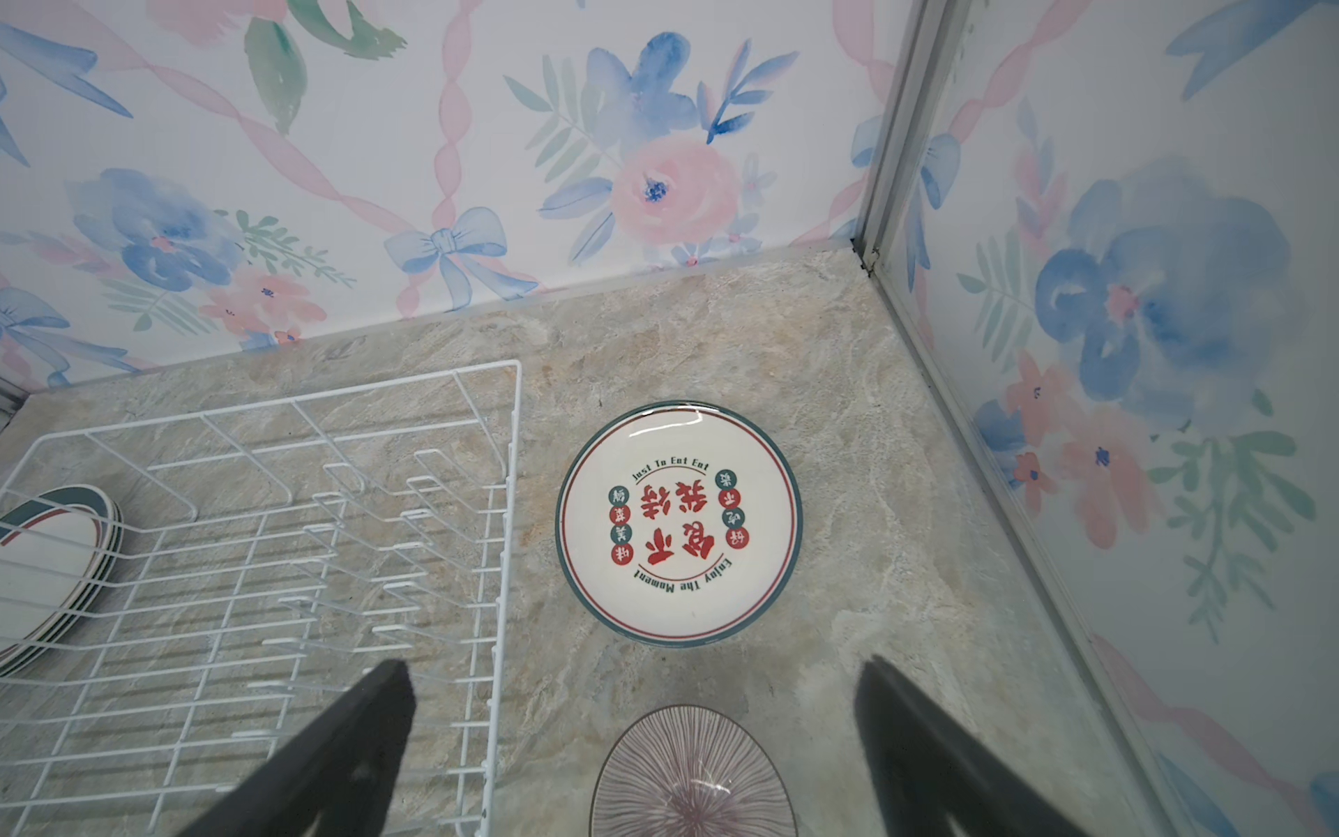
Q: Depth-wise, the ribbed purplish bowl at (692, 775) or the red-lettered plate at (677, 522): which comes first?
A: the ribbed purplish bowl
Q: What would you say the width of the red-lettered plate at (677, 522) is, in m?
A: approximately 0.20 metres
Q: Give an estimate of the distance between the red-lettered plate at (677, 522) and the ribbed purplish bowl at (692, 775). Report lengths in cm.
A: approximately 16 centimetres
